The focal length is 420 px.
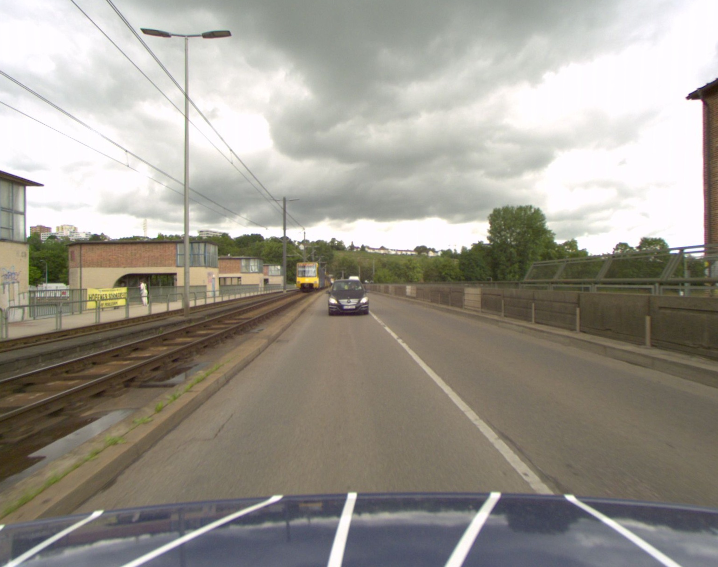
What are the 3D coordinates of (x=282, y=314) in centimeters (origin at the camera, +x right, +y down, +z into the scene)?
(-349, 140, 1927)

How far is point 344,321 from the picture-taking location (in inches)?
663

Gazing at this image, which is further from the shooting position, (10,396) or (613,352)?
(613,352)

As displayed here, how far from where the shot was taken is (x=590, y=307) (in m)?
8.99

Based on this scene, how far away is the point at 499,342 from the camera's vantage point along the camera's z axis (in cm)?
1047

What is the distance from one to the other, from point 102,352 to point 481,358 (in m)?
8.06

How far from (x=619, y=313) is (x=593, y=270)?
14.7ft

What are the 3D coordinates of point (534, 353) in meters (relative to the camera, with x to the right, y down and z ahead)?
(3.65, 1.45, 8.87)

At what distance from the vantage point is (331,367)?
26.7ft

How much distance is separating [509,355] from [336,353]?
3.69 metres

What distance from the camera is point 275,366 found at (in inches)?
331

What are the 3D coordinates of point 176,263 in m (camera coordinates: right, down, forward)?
(-17.17, -1.82, 39.53)

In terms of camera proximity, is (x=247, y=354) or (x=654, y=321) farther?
(x=247, y=354)

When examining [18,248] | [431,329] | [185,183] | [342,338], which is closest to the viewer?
[342,338]

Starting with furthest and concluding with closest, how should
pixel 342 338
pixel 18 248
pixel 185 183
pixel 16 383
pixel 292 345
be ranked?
pixel 18 248 > pixel 185 183 > pixel 342 338 > pixel 292 345 > pixel 16 383

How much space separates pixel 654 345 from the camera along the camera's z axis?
7199 mm

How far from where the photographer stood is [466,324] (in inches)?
574

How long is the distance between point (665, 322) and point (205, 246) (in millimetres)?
38515

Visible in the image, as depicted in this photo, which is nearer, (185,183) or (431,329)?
(431,329)

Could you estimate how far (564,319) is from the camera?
10.0 m

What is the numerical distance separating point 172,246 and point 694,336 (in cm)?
4028

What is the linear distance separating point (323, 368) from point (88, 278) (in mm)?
39612

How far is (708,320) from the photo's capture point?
614 cm
